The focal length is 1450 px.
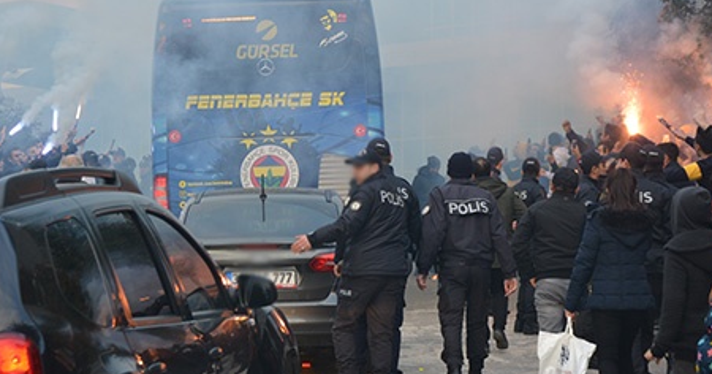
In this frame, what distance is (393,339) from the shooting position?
994 cm

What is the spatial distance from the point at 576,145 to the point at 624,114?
35.5 feet

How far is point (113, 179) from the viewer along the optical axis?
17.7 feet

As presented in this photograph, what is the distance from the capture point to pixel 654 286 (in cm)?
1038

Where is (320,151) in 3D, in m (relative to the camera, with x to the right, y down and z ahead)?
(-0.44, -0.44, 18.05)

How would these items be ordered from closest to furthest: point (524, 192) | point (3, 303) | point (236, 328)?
point (3, 303) < point (236, 328) < point (524, 192)

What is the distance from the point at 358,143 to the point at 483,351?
7717 millimetres

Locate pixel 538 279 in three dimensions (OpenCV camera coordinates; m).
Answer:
(1.27, 0.64, 10.11)

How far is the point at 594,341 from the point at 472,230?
1.21m

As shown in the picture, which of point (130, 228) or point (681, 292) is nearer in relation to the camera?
point (130, 228)

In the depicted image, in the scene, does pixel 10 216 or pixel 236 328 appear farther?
pixel 236 328

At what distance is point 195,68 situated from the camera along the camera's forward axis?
1806 cm

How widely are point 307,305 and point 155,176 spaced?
25.6 feet

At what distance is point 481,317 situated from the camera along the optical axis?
34.3ft

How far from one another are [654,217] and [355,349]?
2.27 m

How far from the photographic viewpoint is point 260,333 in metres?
6.02

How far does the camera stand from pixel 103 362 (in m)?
4.07

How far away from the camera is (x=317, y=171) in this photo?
18.0 metres

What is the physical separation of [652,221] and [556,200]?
5.46 ft

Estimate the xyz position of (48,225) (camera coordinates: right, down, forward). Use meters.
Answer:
(-0.90, 0.11, 4.23)

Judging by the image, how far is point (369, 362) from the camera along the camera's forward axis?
35.4 feet

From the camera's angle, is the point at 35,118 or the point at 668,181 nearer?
the point at 668,181

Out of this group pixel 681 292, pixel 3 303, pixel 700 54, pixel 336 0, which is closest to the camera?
pixel 3 303
